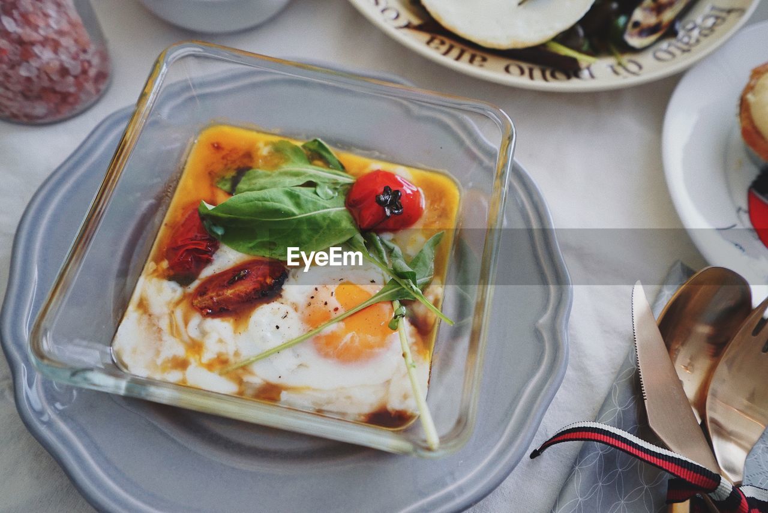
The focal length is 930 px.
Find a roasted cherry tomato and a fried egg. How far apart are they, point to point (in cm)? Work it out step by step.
Roasted cherry tomato: at (239, 287), depth ≈ 38.6 cm
Fried egg: at (293, 372), depth ≈ 37.7 cm
Offset in the image plane ≈ 4.1 cm
Depth offset = 38.6 - 37.7 = 0.9 cm
Straight-line distance = √(offset in the image plane² + depth offset²) = √(4.1² + 0.9²) = 4.2 cm
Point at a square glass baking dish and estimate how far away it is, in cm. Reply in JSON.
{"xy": [294, 114], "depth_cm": 43.3}
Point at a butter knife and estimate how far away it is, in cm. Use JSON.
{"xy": [664, 389], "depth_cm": 38.4}
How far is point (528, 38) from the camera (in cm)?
44.9
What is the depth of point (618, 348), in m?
0.422
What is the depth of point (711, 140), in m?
0.453
